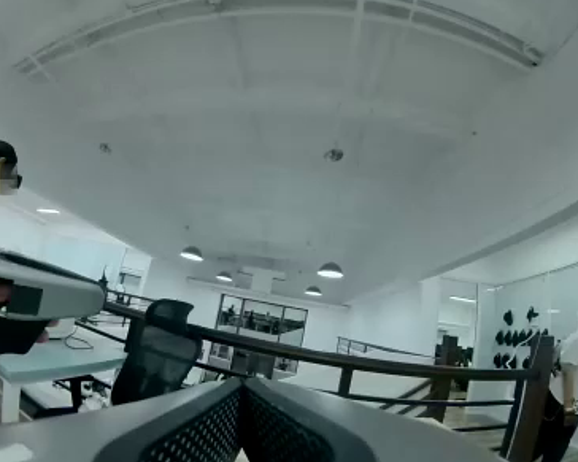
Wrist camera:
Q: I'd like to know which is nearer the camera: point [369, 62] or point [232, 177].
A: point [369, 62]
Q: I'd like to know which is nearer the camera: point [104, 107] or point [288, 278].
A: point [104, 107]
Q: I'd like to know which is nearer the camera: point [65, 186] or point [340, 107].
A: point [340, 107]
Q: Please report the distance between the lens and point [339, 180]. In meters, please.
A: 3.7
